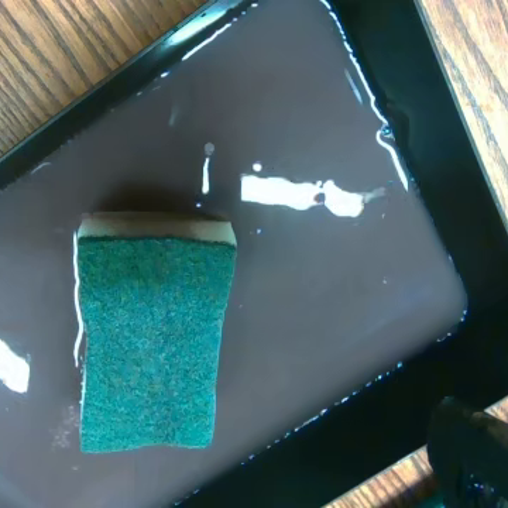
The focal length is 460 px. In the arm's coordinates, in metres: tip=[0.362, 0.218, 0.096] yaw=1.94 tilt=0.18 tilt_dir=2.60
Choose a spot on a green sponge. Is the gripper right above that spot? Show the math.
Green sponge: pixel (154, 258)
Spot straight below the gripper: (176, 287)
Error right in the image: about -0.007 m
Error up in the image: about 0.010 m
Image right, in the arm's axes = (cos(yaw), sin(yaw)) = (cos(1.94), sin(1.94)) = (-0.361, 0.933)
Image up, in the arm's axes = (-sin(yaw), cos(yaw)) = (-0.933, -0.361)
Move = error right * image right + error up * image up = -0.007 * (-0.361, 0.933) + 0.010 * (-0.933, -0.361) = (-0.007, -0.010) m
Target = tip + move = (0.362, 0.218) + (-0.007, -0.010) = (0.355, 0.208) m
Distance to move = sqrt((-0.007)^2 + (-0.010)^2) = 0.012 m
Lined up (within 0.02 m)? 0.012 < 0.02, so yes
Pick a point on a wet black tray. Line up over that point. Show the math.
Wet black tray: pixel (474, 366)
Spot straight below the gripper: (176, 287)
Error right in the image: about 0.130 m
Error up in the image: about -0.048 m
Image right, in the arm's axes = (cos(yaw), sin(yaw)) = (cos(1.94), sin(1.94)) = (-0.361, 0.933)
Image up, in the arm's axes = (-sin(yaw), cos(yaw)) = (-0.933, -0.361)
Move = error right * image right + error up * image up = 0.130 * (-0.361, 0.933) + (-0.048) * (-0.933, -0.361) = (-0.002, 0.139) m
Target = tip + move = (0.362, 0.218) + (-0.002, 0.139) = (0.360, 0.357) m
Distance to move = sqrt((-0.002)^2 + 0.139^2) = 0.139 m
Lined up already (within 0.02 m)? 0.139 >= 0.02, so no
